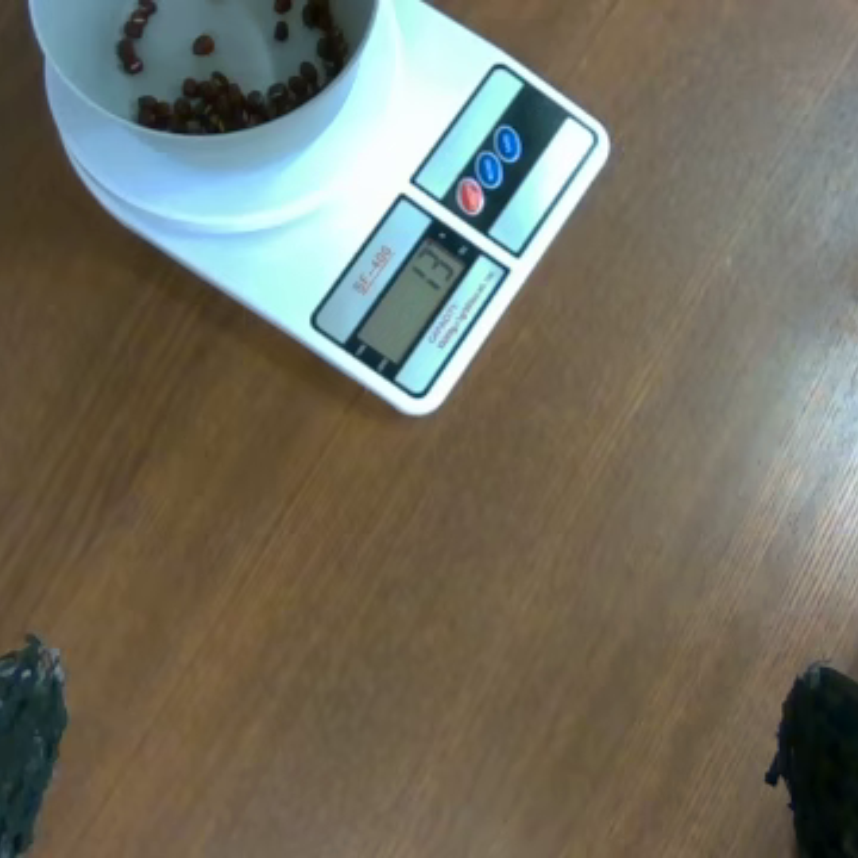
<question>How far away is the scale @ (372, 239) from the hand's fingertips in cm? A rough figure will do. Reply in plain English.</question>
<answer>From the fingertips, the distance to the scale comes to 25 cm.</answer>
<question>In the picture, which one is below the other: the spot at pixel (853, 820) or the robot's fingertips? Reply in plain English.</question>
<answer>The spot at pixel (853, 820) appears below the robot's fingertips in the picture.</answer>
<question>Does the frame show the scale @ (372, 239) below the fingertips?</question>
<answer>No.</answer>
